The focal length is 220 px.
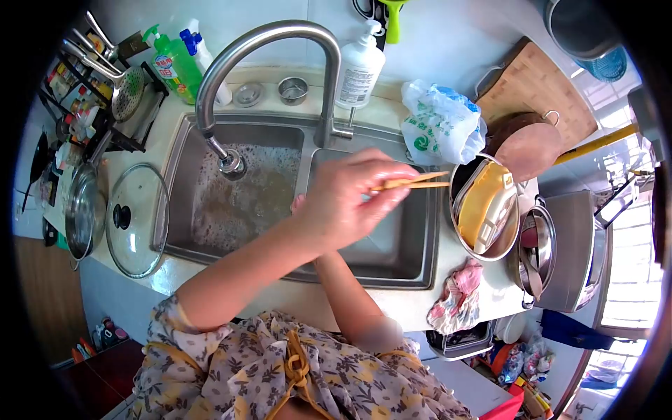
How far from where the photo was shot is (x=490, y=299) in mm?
531

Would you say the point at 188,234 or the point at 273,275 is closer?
the point at 273,275

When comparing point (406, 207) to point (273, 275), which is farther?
point (406, 207)

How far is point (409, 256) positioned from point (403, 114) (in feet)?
1.30

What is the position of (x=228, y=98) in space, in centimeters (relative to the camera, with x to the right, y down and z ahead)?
(-28.4, -29.5, 42.5)

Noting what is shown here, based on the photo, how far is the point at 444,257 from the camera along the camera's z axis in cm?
47.4

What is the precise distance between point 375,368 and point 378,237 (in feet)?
1.56

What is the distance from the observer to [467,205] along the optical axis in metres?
0.38

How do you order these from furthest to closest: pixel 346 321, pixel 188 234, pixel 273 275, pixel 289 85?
pixel 188 234, pixel 289 85, pixel 346 321, pixel 273 275

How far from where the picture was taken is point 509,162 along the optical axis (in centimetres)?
44.7

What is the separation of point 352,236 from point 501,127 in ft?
1.69

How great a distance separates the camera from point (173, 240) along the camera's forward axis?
1.921 feet

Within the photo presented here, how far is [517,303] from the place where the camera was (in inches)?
20.07

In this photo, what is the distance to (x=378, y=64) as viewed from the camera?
338 mm

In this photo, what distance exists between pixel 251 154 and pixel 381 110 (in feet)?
1.33

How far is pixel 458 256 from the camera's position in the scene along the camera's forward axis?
1.563ft

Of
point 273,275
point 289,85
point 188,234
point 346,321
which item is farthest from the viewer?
point 188,234

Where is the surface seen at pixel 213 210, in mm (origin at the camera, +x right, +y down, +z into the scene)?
(-394, -16, 574)

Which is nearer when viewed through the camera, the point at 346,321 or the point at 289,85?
the point at 346,321

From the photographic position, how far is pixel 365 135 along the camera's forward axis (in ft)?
1.68

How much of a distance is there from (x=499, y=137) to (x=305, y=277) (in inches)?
22.83

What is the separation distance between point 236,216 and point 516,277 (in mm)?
832

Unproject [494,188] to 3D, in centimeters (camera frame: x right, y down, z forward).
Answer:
(32.6, -5.9, 37.1)
